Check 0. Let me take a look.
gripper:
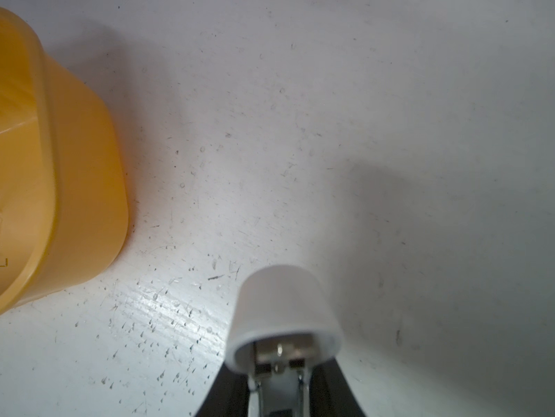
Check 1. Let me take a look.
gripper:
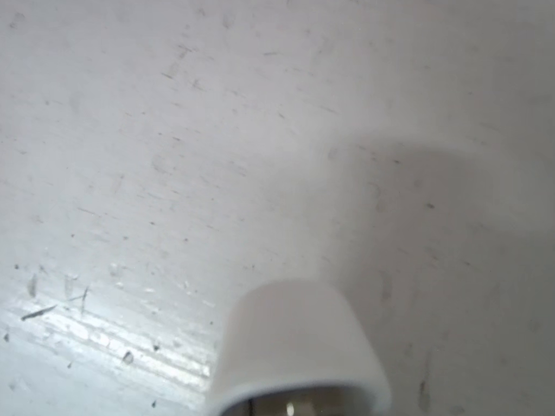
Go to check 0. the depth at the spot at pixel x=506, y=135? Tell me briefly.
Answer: About 148 millimeters from the camera.
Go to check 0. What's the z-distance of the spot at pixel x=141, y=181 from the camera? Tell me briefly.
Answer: 177 millimeters from the camera.
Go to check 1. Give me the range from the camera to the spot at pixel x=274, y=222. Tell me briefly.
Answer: Roughly 111 millimeters.
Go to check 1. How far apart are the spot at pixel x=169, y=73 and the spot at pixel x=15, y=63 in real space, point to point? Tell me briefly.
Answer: That's roughly 49 millimeters.
